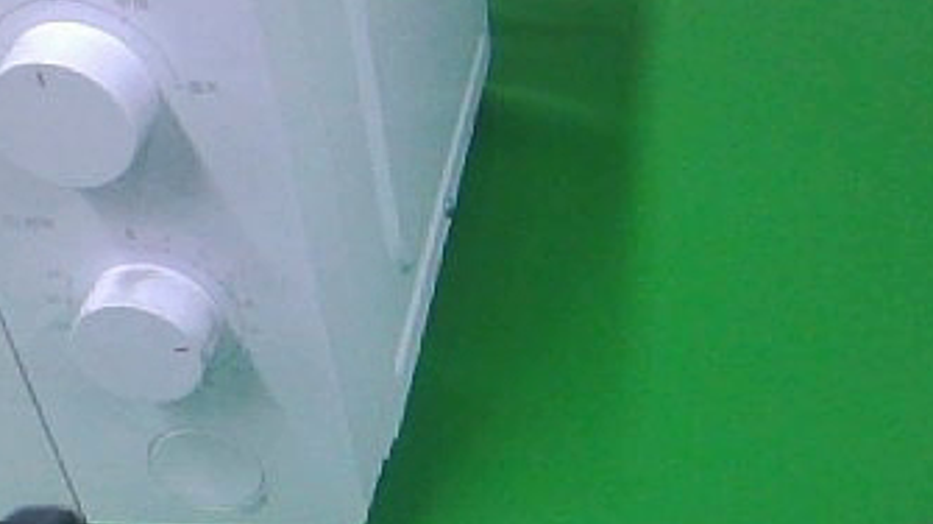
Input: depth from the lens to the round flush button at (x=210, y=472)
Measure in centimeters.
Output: 41.4 cm
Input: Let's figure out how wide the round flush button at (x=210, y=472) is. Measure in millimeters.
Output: 37 mm
